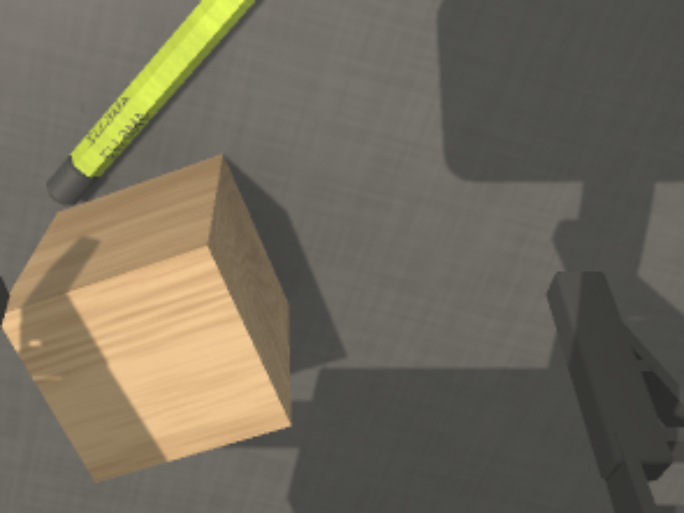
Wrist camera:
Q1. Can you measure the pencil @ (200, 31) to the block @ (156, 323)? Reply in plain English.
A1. ~0.064 metres

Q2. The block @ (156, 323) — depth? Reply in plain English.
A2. About 0.154 metres.

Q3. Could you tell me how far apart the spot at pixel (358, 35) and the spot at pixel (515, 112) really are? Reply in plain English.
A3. Around 0.043 metres, point to point.

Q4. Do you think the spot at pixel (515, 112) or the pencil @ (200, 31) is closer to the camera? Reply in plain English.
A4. The pencil @ (200, 31) is nearer the lens.

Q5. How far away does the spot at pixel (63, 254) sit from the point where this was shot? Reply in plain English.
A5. Estimated at 0.165 metres.

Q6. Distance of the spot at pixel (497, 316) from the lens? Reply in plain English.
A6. Somewhere near 0.216 metres.

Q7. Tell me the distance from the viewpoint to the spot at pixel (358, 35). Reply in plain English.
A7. Looks like 0.173 metres.

